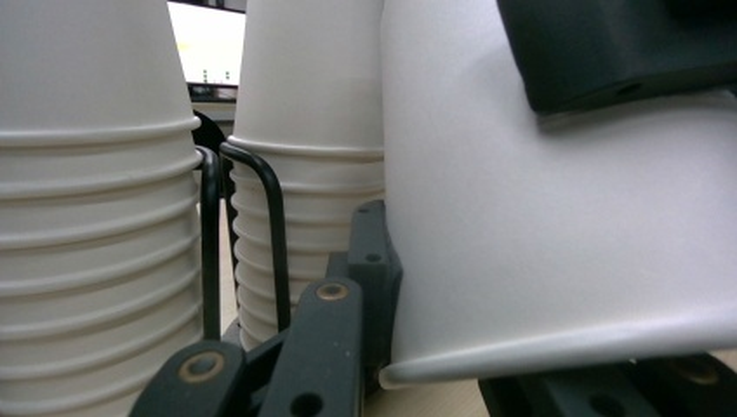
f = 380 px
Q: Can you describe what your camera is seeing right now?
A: My dark gripper is holding an upside-down white cup next to two stacks of similar cups, with a black wire frame between the stacks and part of a lit screen in the background.
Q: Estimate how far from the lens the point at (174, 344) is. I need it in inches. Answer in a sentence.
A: The distance between the lens and the point at (174, 344) is 5.8 in.
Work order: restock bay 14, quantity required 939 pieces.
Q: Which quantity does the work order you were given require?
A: 939 pieces
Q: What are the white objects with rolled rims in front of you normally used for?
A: They are normally used for holding drinks.
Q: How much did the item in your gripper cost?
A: I can't tell its price from the photo.
